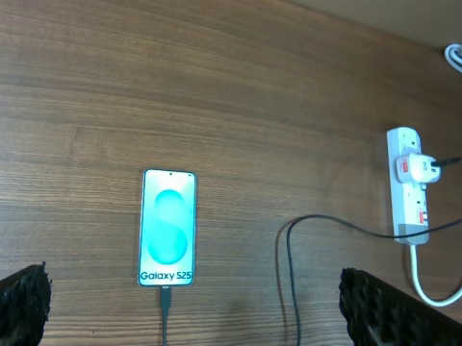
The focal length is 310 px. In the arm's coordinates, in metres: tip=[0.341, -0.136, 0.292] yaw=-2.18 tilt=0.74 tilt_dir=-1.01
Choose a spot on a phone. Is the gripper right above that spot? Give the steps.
Phone: pixel (166, 246)
Going straight down, the gripper lands at: (114, 252)
Error right in the picture ≈ 0.063 m
Error up in the picture ≈ 0.008 m
Picture right, in the arm's axes = (cos(yaw), sin(yaw)) = (cos(-2.18), sin(-2.18)) = (-0.572, -0.820)
Picture up, in the arm's axes = (-sin(yaw), cos(yaw)) = (0.820, -0.572)
Move = error right × picture right + error up × picture up = 0.063 × (-0.572, -0.820) + 0.008 × (0.820, -0.572) = (-0.029, -0.056) m
Target = tip + move = (0.341, -0.136) + (-0.029, -0.056) = (0.312, -0.192) m
Distance to move = √((-0.029)² + (-0.056)²) = 0.063 m
Lined up (within 0.02 m)? 0.063 ≥ 0.02, so no
